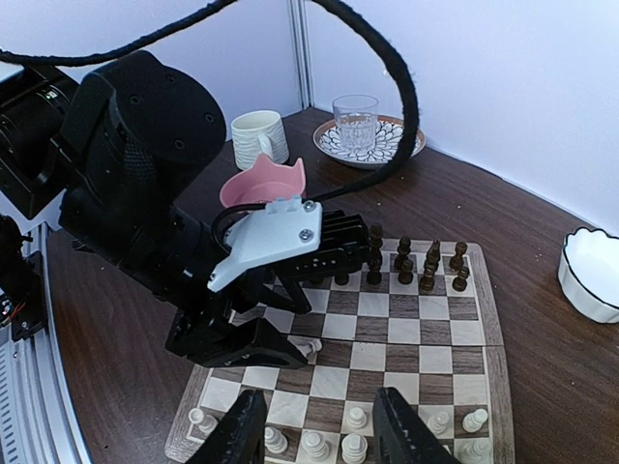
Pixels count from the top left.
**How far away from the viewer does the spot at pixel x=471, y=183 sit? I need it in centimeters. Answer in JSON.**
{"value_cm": 51.0}

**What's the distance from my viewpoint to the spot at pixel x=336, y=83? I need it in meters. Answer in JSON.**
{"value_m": 0.757}

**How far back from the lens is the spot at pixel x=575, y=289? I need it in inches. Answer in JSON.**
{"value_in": 11.4}

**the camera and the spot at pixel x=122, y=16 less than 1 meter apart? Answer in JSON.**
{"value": true}

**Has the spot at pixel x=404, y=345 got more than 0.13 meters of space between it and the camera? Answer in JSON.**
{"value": true}

